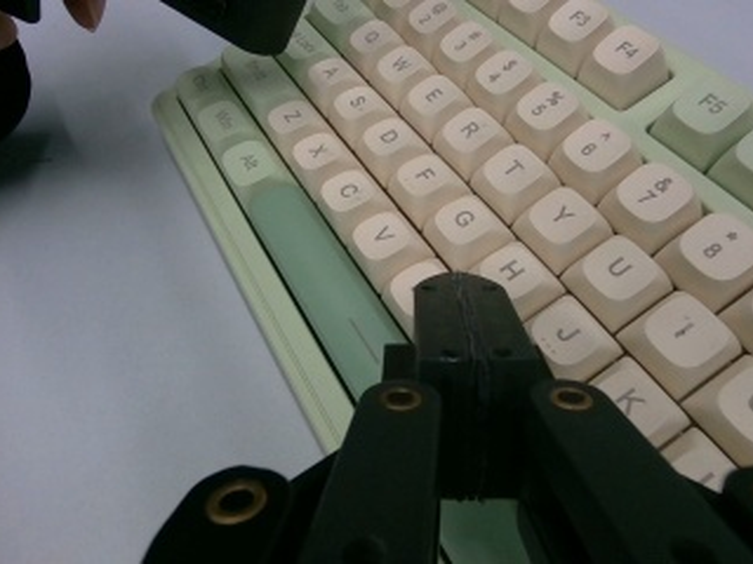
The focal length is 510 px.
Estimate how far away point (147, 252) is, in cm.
18.1
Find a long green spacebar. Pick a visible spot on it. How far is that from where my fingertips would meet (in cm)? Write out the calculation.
Where the fingertips would meet: at (451, 311), depth ≈ 11.2 cm
Long green spacebar: at (351, 323), depth ≈ 12.0 cm
Ahead = object depth - fingertip depth = 12.0 - 11.2 = 0.8 cm
Right of the fingertips ≈ -2.3 cm
Down from the fingertips ≈ 0.3 cm
Straight-line distance = sqrt(ahead^2 + right^2 + down^2) = sqrt(0.8^2 + (-2.3)^2 + 0.3^2) = 2.5 cm
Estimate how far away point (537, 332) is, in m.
0.113
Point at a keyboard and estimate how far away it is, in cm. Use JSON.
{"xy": [497, 139], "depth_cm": 13.8}
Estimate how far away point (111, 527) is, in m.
0.135
